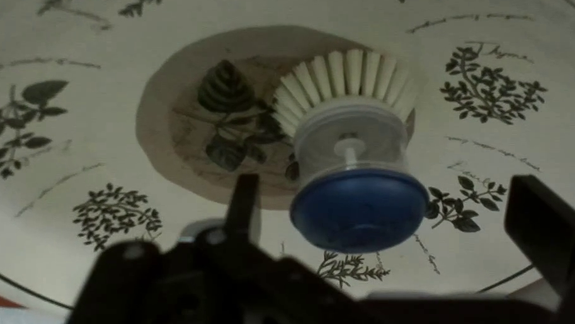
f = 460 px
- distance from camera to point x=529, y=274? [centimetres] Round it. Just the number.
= 27
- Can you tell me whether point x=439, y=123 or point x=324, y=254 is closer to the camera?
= point x=439, y=123
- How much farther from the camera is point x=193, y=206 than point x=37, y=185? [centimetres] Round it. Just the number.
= 5
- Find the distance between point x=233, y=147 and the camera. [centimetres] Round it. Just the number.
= 26
